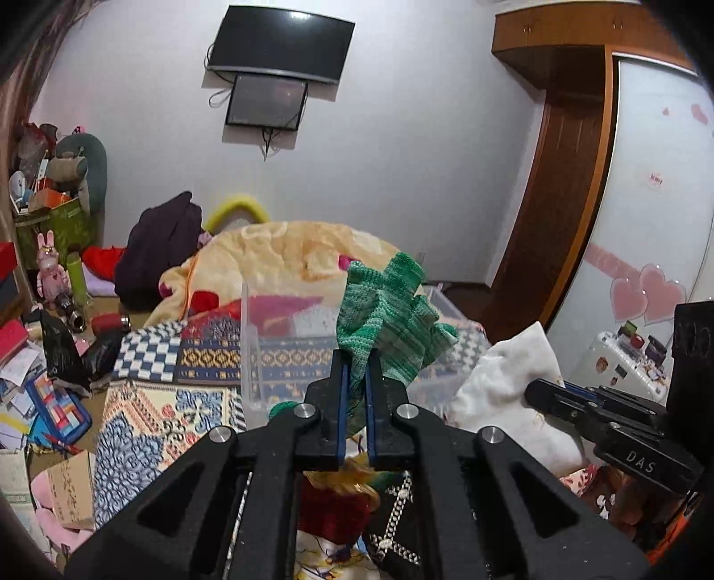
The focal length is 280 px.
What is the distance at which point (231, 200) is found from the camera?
1391mm

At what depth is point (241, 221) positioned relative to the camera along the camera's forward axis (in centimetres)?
146.3

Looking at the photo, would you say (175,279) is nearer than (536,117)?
Yes

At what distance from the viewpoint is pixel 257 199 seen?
4.749 feet

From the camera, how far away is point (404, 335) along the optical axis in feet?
0.430

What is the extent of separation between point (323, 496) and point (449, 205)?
6.668 feet

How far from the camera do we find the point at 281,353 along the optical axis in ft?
1.021

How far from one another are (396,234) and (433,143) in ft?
2.260

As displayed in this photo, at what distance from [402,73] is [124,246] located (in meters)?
2.033

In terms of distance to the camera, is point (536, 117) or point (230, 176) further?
point (536, 117)

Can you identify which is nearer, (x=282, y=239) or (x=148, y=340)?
(x=148, y=340)

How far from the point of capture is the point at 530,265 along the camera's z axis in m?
1.961

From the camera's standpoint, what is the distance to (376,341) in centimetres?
12.1

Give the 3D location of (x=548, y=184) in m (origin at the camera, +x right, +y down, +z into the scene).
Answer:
(1.563, -0.850, 1.730)

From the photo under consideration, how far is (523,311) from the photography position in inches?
78.91

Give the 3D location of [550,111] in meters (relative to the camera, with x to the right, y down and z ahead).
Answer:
(1.675, -1.531, 1.556)

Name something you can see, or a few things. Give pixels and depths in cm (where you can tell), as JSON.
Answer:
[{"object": "floor", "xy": [98, 306]}, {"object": "green knitted glove", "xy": [393, 312], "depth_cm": 12.1}, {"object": "clear plastic bin", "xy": [268, 357]}, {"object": "yellow quilt", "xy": [286, 254], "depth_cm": 80.1}]

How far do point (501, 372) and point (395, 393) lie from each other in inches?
4.41
